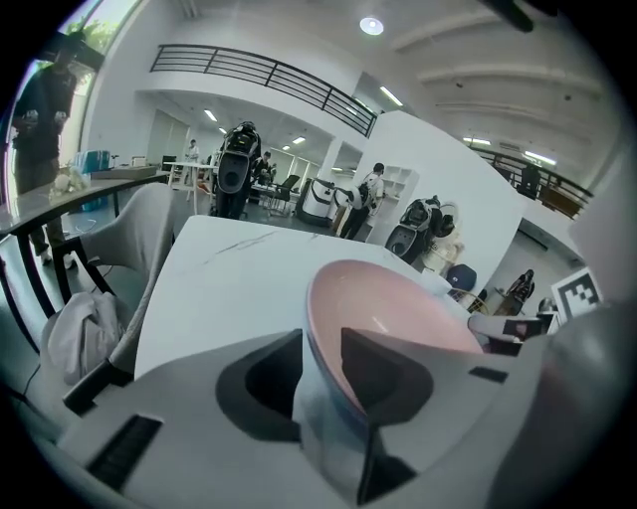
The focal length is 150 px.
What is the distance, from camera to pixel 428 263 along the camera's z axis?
1.805m

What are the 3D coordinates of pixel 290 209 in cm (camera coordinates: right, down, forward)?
(-77.4, -127.9, 394.4)

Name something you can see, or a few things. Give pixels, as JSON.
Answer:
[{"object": "pink plate", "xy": [398, 317]}]

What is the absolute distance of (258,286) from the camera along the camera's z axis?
0.171 m

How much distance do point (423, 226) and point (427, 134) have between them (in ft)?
7.550

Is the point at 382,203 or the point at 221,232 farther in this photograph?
the point at 382,203

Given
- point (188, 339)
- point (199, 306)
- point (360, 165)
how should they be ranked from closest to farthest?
point (188, 339) → point (199, 306) → point (360, 165)

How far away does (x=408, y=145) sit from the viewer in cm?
245.5

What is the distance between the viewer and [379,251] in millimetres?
573

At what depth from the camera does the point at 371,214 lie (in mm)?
2631

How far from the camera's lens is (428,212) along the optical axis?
1.487m

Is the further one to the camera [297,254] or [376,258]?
[376,258]

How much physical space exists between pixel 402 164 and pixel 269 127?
4053 mm

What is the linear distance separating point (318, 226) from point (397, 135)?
2894mm

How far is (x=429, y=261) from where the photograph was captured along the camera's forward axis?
5.898 ft

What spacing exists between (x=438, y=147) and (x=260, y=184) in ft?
13.127

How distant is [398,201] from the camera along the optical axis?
2502 millimetres

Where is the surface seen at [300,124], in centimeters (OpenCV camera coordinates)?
(-47.5, -338.1, 311.7)
